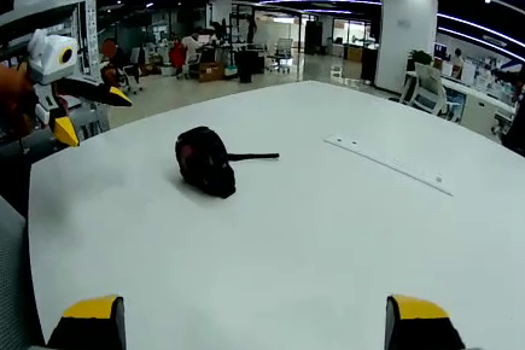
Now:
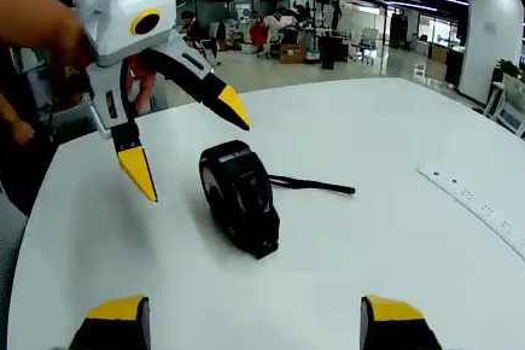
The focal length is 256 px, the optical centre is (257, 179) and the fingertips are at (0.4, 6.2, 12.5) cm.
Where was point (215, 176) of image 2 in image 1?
[192, 147]
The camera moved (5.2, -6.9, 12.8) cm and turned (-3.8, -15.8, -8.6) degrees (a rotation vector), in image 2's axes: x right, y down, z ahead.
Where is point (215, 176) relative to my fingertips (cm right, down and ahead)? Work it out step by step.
In image 1: (192, 147)
Lens distortion: small
Corrected for the turn = (192, 147) rotated by (3.8, 15.8, 8.6) degrees = (270, 127)
Disparity in x = 270 - 215 = 55 px
Pixels from centre = 270 - 257 = 13 px
Depth = (focal length × move right - pixels from centre × move ahead) / disparity = (256 × 5.2 - 13 × 12.8) / 55 = (1331.2 - 166.4) / 55 = 1164.8 / 55 = 21.2 cm
Right of the camera = (x - centre x) × depth / focal length = (215 - 257) × 21.2 / 256 = -3.5 cm
Down from the camera = (y - centre y) × depth / focal length = (176 - 179) × 21.2 / 256 = -0.2 cm
From the fingertips = (right, down, depth) - fingertips = (-3.5, -0.2, 21.2) - (0.4, 6.2, 12.5) = (-3.9, -6.4, 8.7) cm
Between the fingers? no
